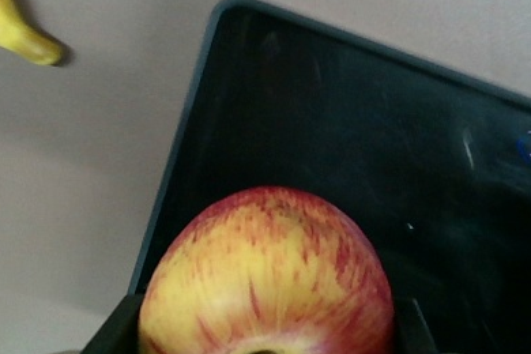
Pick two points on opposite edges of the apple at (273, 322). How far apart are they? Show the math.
Real span ≈ 6.6 cm
Edge pixels: (139, 322), (392, 322)
Span in pixels = 392 − 139 = 253 px
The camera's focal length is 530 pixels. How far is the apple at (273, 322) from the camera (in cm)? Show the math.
Distance = focal length × real span / span in pixels = 530 × 6.6 / 253 = 13.8 cm
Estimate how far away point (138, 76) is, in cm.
33.8
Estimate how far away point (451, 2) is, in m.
0.325
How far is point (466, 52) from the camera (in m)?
0.334
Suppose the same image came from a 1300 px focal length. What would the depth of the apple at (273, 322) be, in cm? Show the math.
Distance = focal length × real span / span in pixels = 1300 × 6.6 / 253 = 33.9 cm
